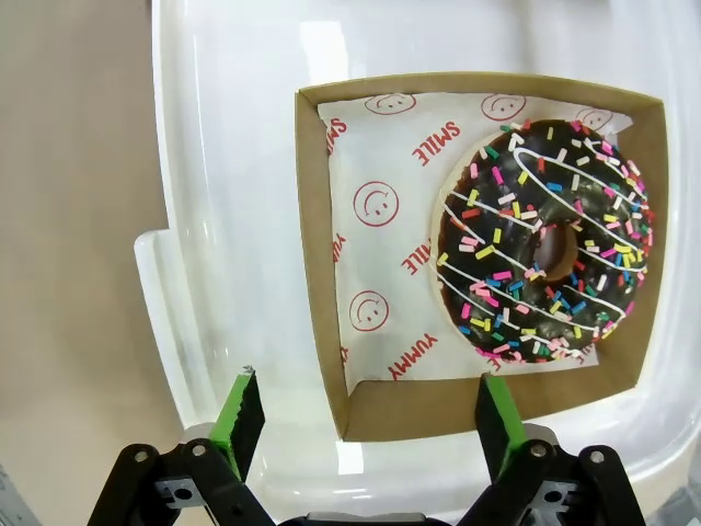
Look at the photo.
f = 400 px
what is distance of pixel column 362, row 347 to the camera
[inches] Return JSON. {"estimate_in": 6.7}
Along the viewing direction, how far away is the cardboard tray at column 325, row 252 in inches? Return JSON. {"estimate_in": 5.8}
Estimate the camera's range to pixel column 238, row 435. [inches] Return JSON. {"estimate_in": 4.2}
